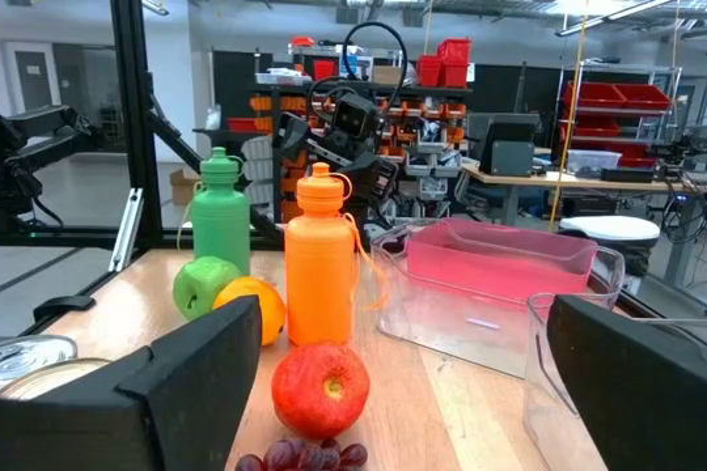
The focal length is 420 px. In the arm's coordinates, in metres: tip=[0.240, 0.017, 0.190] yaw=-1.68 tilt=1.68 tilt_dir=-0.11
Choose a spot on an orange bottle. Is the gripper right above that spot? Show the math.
Orange bottle: at (321, 267)
Spot straight below the gripper: below the image
Error right in the image ≈ -0.049 m
Error up in the image ≈ 0.280 m
Image right, in the arm's axes = (cos(yaw), sin(yaw)) = (cos(-1.68), sin(-1.68)) = (-0.109, -0.994)
Image up, in the arm's axes = (-sin(yaw), cos(yaw)) = (0.994, -0.109)
Move = error right × image right + error up × image up = -0.049 × (-0.109, -0.994) + 0.280 × (0.994, -0.109) = (0.284, 0.018) m
Goal = tip + move = (0.240, 0.017) + (0.284, 0.018) = (0.524, 0.035) m
Distance to move = √(0.284² + 0.018²) = 0.285 m
Lined up (within 0.02 m)? 0.285 ≥ 0.02, so no
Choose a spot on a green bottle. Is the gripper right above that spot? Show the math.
Green bottle: at (219, 204)
Spot straight below the gripper: below the image
Error right in the image ≈ -0.183 m
Error up in the image ≈ 0.394 m
Image right, in the arm's axes = (cos(yaw), sin(yaw)) = (cos(-1.68), sin(-1.68)) = (-0.109, -0.994)
Image up, in the arm's axes = (-sin(yaw), cos(yaw)) = (0.994, -0.109)
Move = error right × image right + error up × image up = -0.183 × (-0.109, -0.994) + 0.394 × (0.994, -0.109) = (0.412, 0.139) m
Goal = tip + move = (0.240, 0.017) + (0.412, 0.139) = (0.652, 0.156) m
Distance to move = √(0.412² + 0.139²) = 0.435 m
Lined up (within 0.02 m)? 0.435 ≥ 0.02, so no
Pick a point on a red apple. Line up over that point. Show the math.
Red apple: at (321, 377)
Spot straight below the gripper: below the image
Error right in the image ≈ -0.039 m
Error up in the image ≈ 0.168 m
Image right, in the arm's axes = (cos(yaw), sin(yaw)) = (cos(-1.68), sin(-1.68)) = (-0.109, -0.994)
Image up, in the arm's axes = (-sin(yaw), cos(yaw)) = (0.994, -0.109)
Move = error right × image right + error up × image up = -0.039 × (-0.109, -0.994) + 0.168 × (0.994, -0.109) = (0.171, 0.020) m
Goal = tip + move = (0.240, 0.017) + (0.171, 0.020) = (0.411, 0.037) m
Distance to move = √(0.171² + 0.020²) = 0.172 m
Lined up before the move (within 0.02 m)? 0.172 ≥ 0.02, so no
